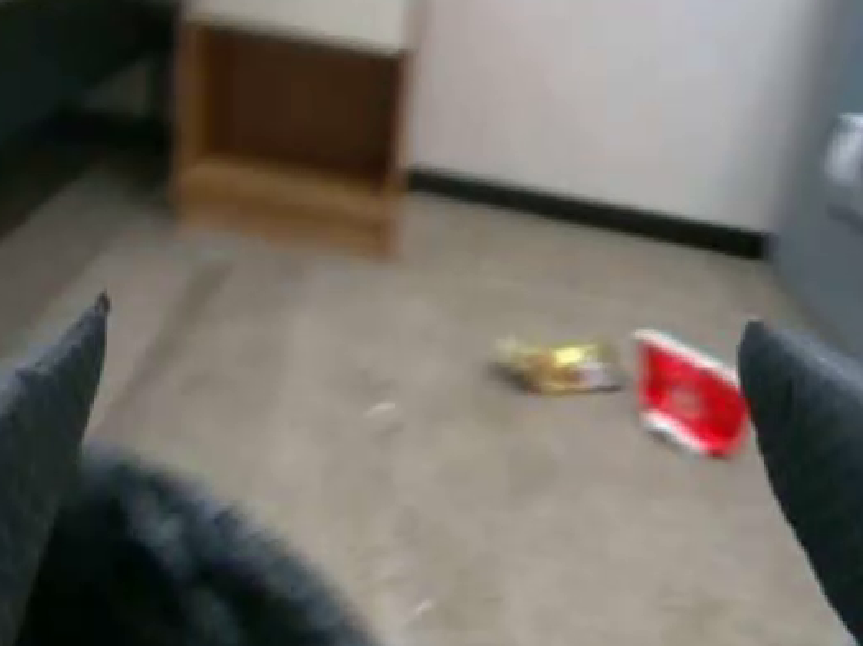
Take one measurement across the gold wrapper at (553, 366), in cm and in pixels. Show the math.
True size ≈ 18.7 cm
Edges: (498, 365), (621, 369)
Size in the image = √((621 - 498)² + (369 - 365)²) = 123 px
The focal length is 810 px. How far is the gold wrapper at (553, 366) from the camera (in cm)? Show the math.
Depth = focal length × true size / size in the image = 810 × 18.7 / 123 = 123.1 cm
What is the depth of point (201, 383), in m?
1.005
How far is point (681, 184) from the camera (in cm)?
175.1
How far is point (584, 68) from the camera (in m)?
1.703
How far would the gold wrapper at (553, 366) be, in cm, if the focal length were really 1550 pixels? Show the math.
Depth = focal length × true size / size in the image = 1550 × 18.7 / 123 = 235.7 cm
